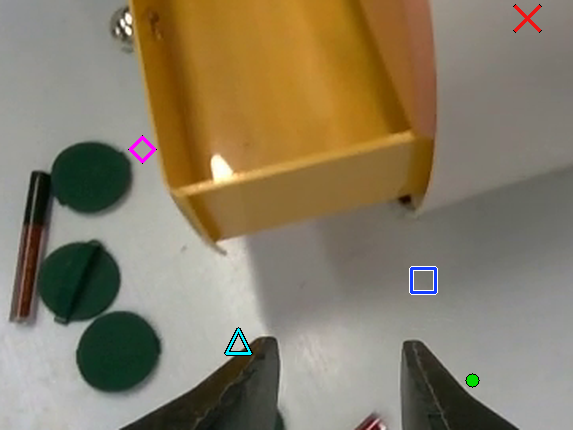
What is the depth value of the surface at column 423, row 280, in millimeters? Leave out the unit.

399

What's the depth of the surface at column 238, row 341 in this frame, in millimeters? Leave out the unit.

401

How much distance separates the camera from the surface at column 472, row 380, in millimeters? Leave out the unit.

373

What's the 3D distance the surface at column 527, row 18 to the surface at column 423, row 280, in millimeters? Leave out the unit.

217

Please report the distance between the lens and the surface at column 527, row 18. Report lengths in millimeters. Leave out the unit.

212

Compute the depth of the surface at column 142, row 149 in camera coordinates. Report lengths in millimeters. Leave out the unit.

456

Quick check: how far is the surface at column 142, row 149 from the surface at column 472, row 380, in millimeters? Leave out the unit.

274

